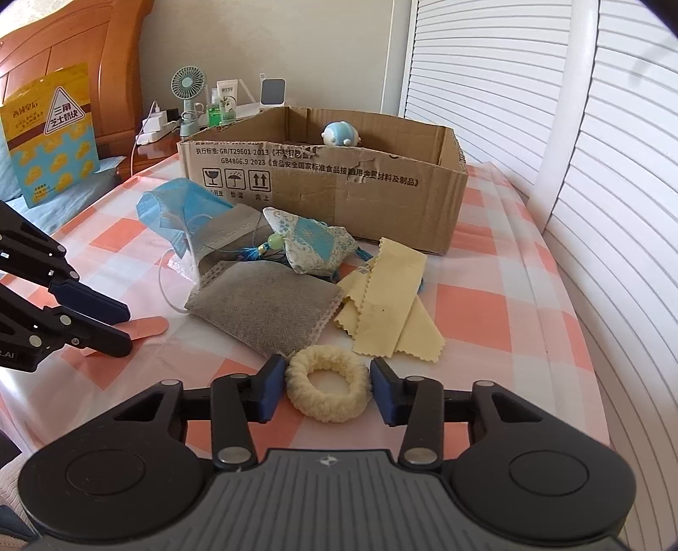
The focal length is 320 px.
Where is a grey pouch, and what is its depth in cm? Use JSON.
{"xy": [274, 308], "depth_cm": 18.1}
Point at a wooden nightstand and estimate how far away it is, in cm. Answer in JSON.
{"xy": [147, 155], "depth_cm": 64.7}
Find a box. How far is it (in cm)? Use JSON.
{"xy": [398, 186], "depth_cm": 22.5}
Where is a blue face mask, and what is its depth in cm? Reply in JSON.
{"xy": [180, 205], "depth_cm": 20.3}
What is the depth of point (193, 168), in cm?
25.8
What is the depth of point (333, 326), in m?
0.193
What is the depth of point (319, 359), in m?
0.162
